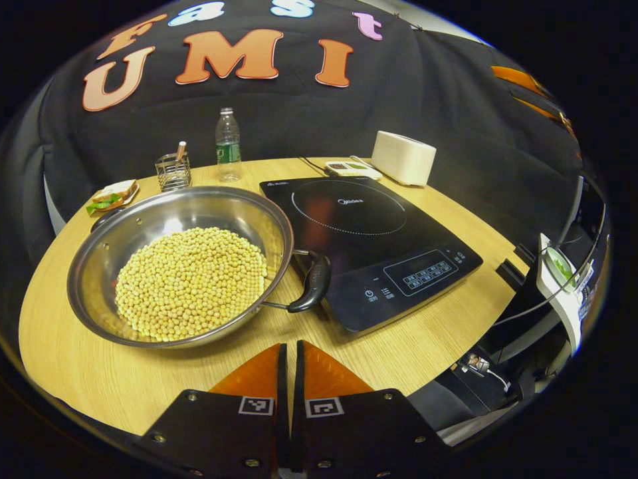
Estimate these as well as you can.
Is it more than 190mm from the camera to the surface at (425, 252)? Yes.
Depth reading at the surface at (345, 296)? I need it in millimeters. The camera is 194mm from the surface at (345, 296).
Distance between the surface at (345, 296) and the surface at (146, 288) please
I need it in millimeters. It's about 222mm.
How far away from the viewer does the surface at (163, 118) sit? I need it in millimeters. Maybe 461mm.
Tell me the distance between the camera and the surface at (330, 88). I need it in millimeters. Around 627mm.
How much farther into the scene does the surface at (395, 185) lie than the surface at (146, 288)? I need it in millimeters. Around 407mm deeper.
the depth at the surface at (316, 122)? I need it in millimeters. It's roughly 725mm from the lens.
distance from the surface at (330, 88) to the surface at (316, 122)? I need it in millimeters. It's about 181mm.
